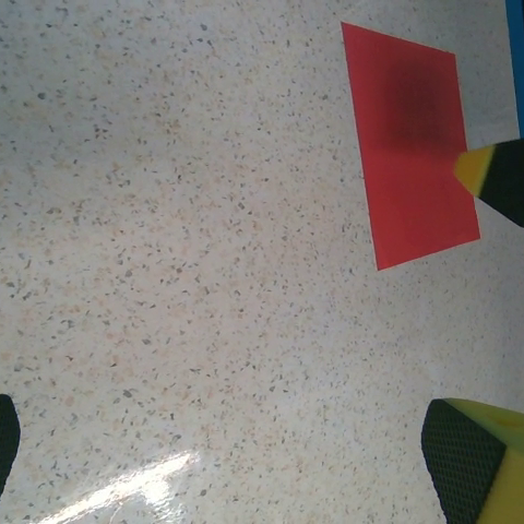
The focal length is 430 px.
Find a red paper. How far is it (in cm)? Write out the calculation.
Location: (405, 93)
Opposite edges: (398, 38), (428, 254)
Size in the image = √((428 − 398)² + (254 − 38)²) = 218 px
Actual size ≈ 19.5 cm
Distance from the camera = focal length × actual size / size in the image = 430 × 19.5 / 218 = 38.5 cm
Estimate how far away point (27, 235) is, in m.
0.183
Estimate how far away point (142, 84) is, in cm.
22.0
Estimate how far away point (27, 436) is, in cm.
17.8
